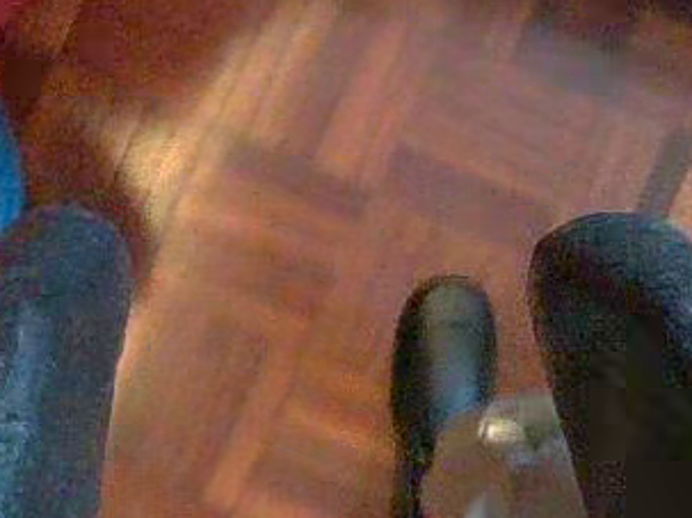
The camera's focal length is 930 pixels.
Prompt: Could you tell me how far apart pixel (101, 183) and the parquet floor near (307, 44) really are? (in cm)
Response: 17.6 cm

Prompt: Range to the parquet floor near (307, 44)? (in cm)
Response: 64.3 cm

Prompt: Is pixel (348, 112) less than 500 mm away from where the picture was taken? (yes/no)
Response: No

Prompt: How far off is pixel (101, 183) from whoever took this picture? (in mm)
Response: 635 mm

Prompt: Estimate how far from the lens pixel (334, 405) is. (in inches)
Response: 25.8 in

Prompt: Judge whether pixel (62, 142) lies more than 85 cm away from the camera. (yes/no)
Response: No

